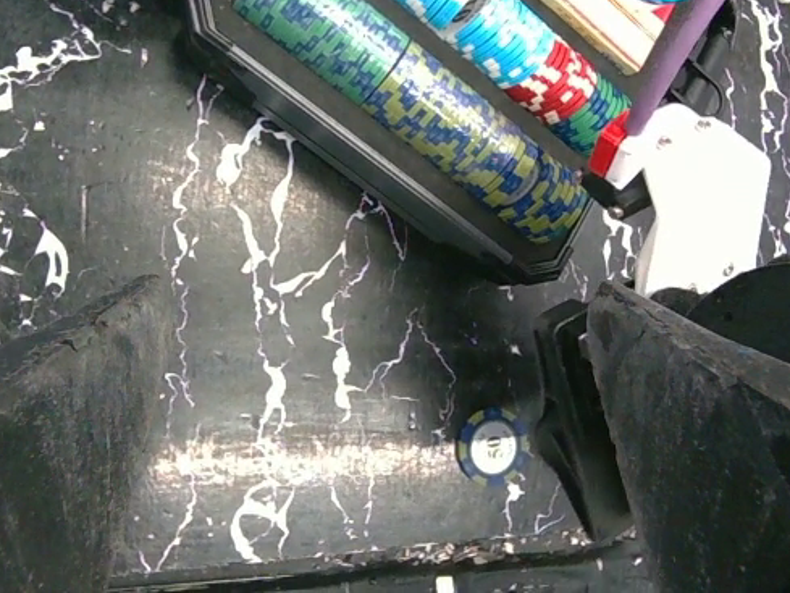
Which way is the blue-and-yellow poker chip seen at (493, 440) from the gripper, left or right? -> Right
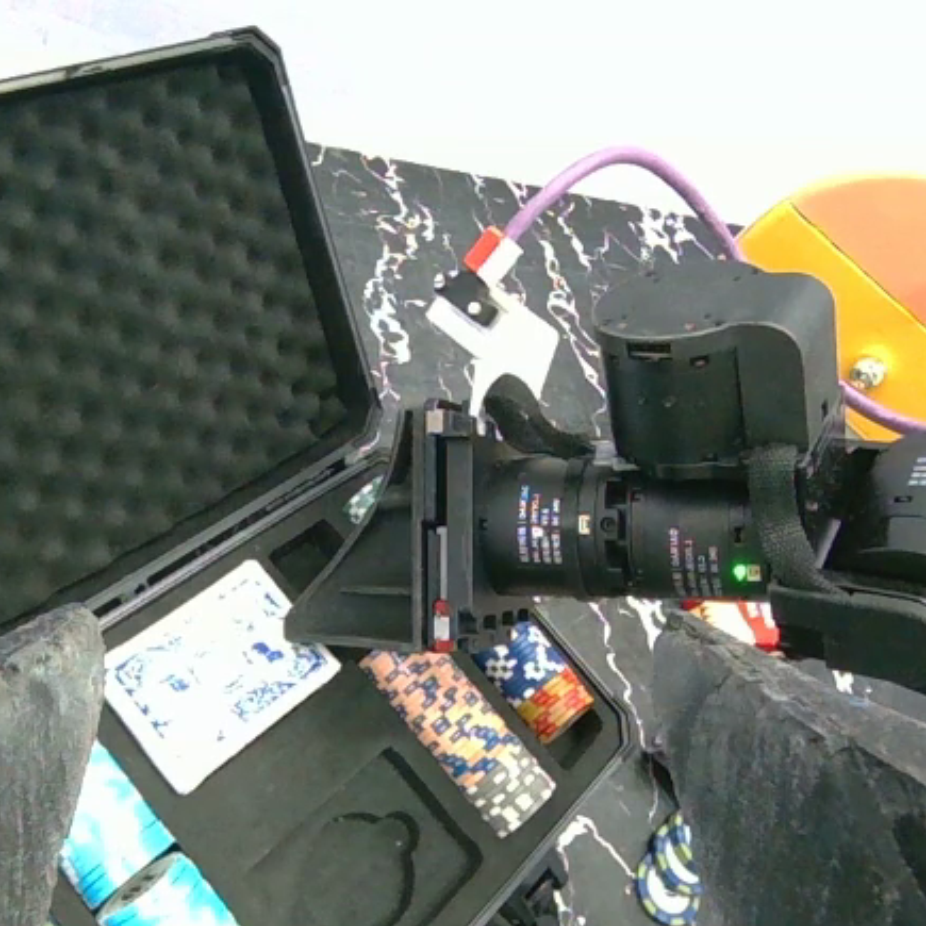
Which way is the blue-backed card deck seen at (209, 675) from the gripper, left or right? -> Left
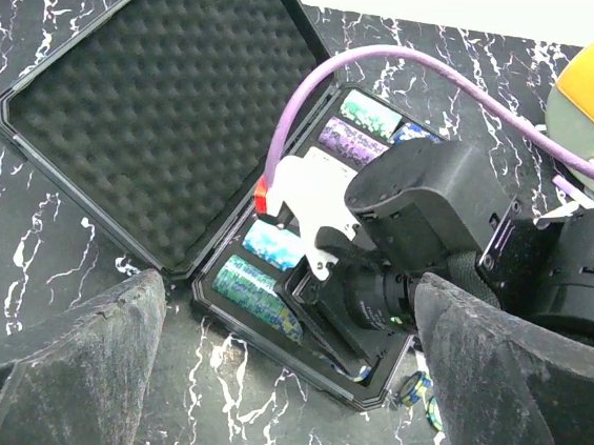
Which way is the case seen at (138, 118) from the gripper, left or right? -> Left
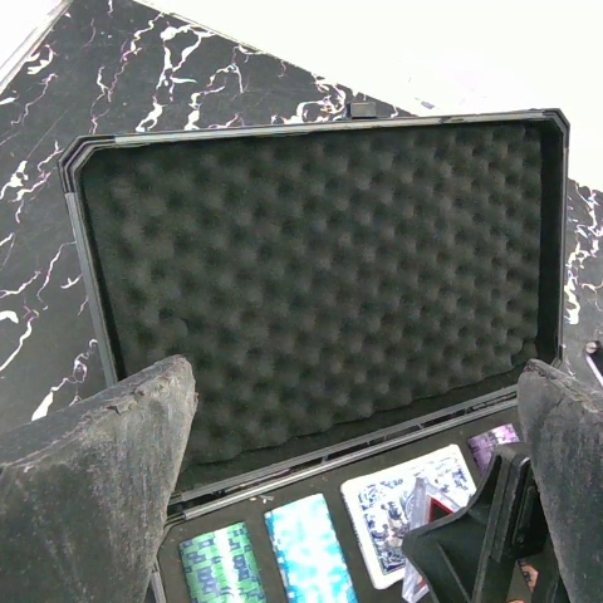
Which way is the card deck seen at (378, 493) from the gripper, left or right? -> Right
